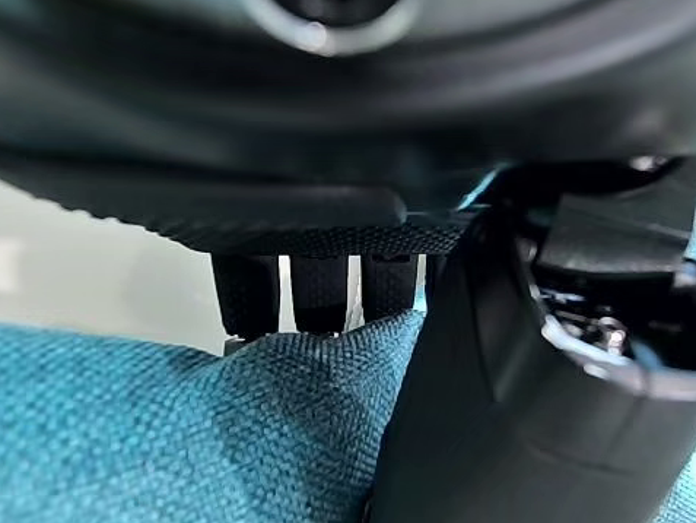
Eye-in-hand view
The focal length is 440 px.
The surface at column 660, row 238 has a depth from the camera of 5.9 centimetres.
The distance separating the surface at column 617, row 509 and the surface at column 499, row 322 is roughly 3.2 centimetres.
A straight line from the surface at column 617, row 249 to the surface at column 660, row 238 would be 0.6 centimetres long.
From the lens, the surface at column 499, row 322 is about 5.8 centimetres away.
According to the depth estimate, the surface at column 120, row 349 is 7.7 centimetres from the camera.
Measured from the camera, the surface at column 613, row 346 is 5.6 centimetres away.
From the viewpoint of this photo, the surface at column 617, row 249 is 5.9 centimetres away.
